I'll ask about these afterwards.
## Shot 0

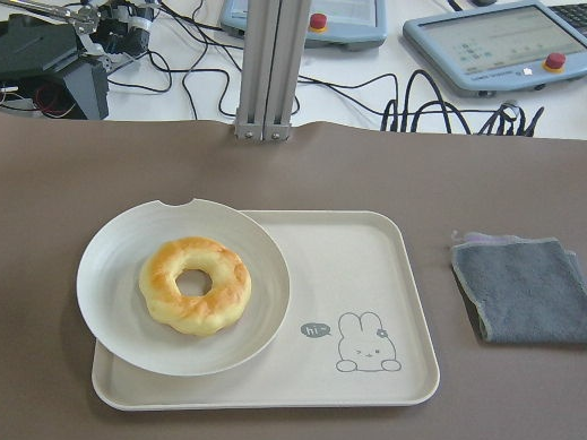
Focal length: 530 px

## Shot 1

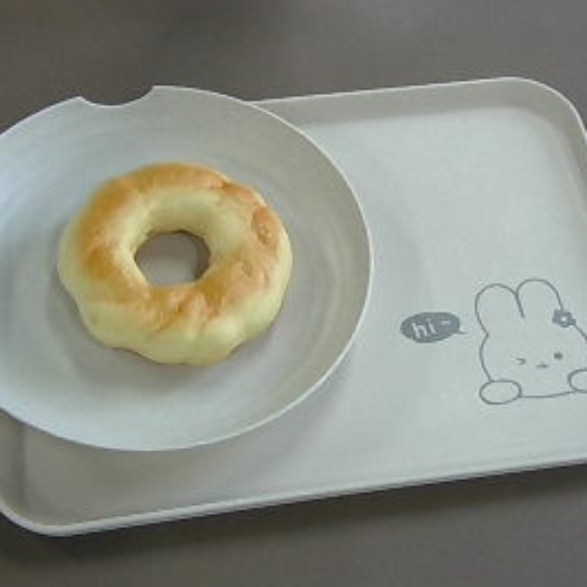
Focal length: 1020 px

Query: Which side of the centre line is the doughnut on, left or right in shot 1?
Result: left
